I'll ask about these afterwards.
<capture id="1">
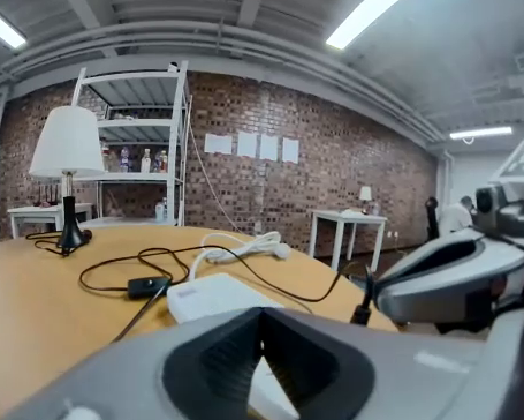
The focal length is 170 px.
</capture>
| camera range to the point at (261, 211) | 1.94 m |
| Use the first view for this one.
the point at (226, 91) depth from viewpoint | 1.69 m |
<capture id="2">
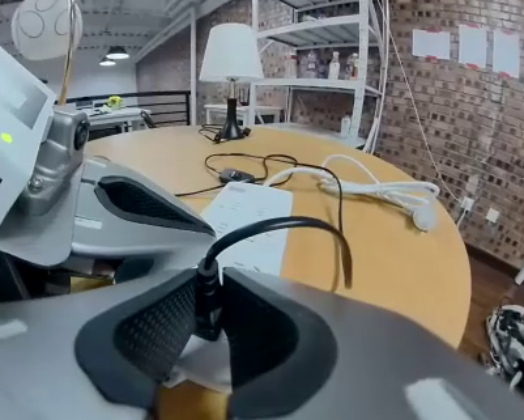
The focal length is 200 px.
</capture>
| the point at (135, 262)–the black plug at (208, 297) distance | 0.04 m |
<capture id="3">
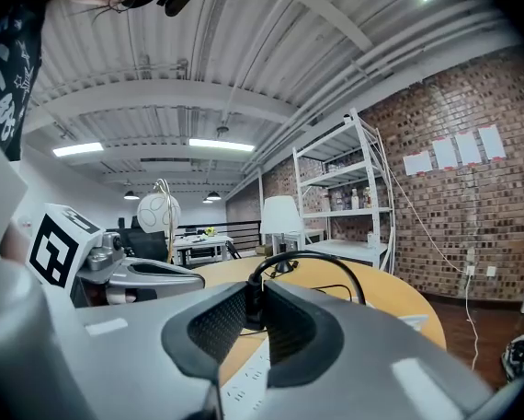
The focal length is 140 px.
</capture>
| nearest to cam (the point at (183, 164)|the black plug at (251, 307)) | the black plug at (251, 307) |
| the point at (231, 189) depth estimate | 5.15 m |
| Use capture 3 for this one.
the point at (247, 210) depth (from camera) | 4.53 m |
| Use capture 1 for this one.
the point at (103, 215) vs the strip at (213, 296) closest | the strip at (213, 296) |
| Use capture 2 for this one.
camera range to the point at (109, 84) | 3.26 m |
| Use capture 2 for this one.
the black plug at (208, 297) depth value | 0.10 m |
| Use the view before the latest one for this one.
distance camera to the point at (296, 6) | 1.27 m |
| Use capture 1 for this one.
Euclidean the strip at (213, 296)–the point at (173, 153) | 1.22 m |
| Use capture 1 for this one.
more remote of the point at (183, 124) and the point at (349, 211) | the point at (349, 211) |
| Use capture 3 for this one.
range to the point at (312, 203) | 2.24 m |
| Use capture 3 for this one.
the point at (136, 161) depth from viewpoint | 2.91 m |
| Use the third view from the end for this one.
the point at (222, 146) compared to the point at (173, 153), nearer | the point at (173, 153) |
